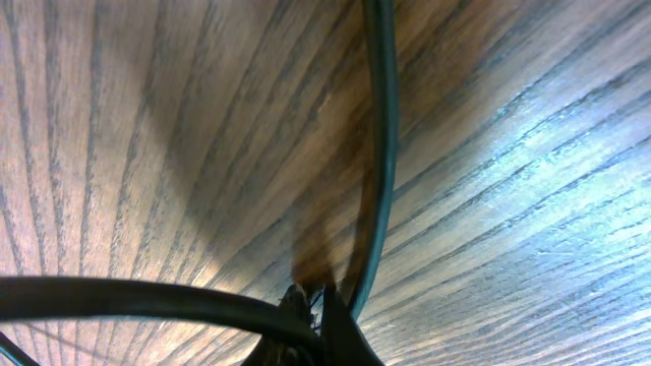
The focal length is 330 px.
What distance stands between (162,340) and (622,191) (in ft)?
0.523

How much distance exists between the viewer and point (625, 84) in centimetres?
5.0

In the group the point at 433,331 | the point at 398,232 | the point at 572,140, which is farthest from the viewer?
the point at 433,331

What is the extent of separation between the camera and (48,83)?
68 mm

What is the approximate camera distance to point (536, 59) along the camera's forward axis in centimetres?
5.0

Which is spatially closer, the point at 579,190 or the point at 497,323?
the point at 579,190

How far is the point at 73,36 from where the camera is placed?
6.1 cm

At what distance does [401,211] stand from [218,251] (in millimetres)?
53

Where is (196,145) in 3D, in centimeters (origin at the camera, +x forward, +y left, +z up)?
(7.1, 2.7, 0.8)

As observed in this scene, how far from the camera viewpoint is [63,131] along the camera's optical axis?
0.248ft

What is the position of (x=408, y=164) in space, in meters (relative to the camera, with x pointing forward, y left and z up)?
(0.065, -0.017, 0.003)

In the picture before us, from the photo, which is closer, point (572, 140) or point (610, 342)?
point (572, 140)

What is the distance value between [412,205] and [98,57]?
6.9cm

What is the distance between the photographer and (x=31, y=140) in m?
0.079

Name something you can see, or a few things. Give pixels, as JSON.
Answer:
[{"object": "cable", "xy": [381, 121]}, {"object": "thicker black cord", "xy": [132, 299]}]

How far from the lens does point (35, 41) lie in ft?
0.206

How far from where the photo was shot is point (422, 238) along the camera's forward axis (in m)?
0.076

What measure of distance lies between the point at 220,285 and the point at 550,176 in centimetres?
9.2
